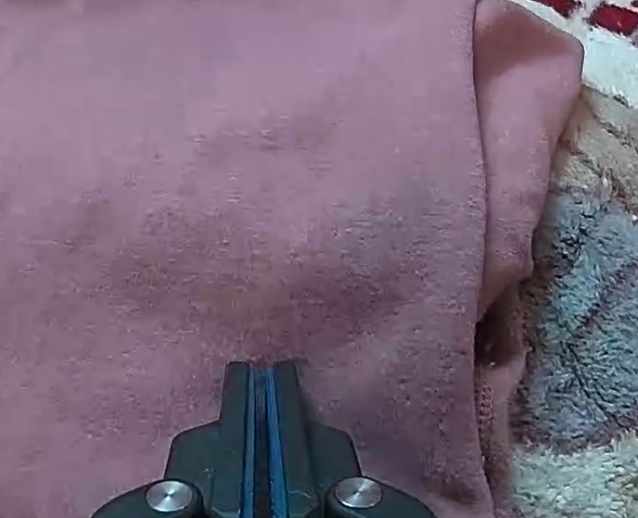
Please tell me the depth of pixel [279, 5] as seen from the camera. A rough figure will do. Answer: approximately 18 centimetres
what is distance of pixel [113, 9] to the camera
A rough figure will do. Answer: approximately 18 centimetres
How far into the scene is pixel [631, 463], counting from the camera? A rough figure will do. Answer: approximately 11 centimetres
How far does the camera sit from pixel [388, 59]? A rough figure will do. Answer: approximately 15 centimetres
Work out how far pixel [1, 400] is from the camera's viewpoint. A rough figure will do. Answer: approximately 11 centimetres
